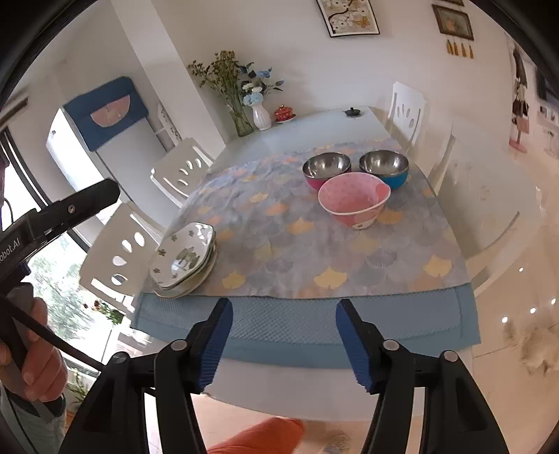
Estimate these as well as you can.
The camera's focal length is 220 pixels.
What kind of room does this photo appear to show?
It appears to show a dining area in a home.
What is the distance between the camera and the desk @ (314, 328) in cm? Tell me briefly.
About 31.0 cm from the camera.
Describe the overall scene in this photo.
A wide-angle view shows a long table with a patterned cloth, holding bowls, a stack of plates and vases with flowers. White chairs stand around it, and pictures hang on the pale wall behind. Black gripper fingers reach in from the bottom, and a hand is holding another black device at the left.
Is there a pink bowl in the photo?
Yes, there is a pink bowl in view.
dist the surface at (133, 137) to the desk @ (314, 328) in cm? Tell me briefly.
145.2 cm or so.
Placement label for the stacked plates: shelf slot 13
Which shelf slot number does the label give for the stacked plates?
The label gives shelf slot 13.
